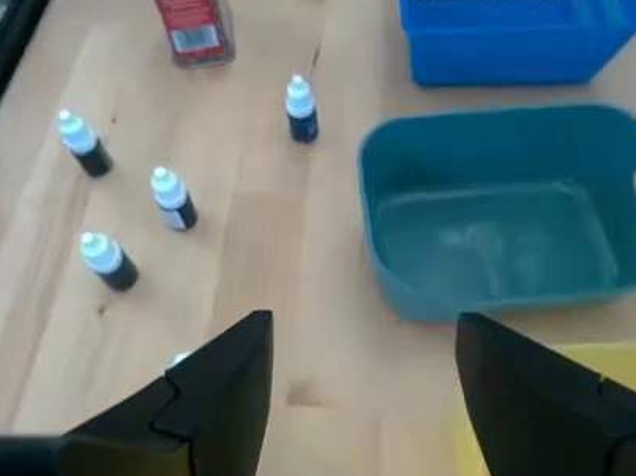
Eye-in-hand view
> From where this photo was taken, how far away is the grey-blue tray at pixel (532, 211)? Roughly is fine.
~31 cm
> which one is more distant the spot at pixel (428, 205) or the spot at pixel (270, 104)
The spot at pixel (270, 104)
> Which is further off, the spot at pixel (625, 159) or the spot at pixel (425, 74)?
The spot at pixel (425, 74)
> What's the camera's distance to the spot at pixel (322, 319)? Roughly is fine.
~28 cm
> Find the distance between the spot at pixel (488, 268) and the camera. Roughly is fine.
~29 cm
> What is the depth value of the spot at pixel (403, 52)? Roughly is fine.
~39 cm
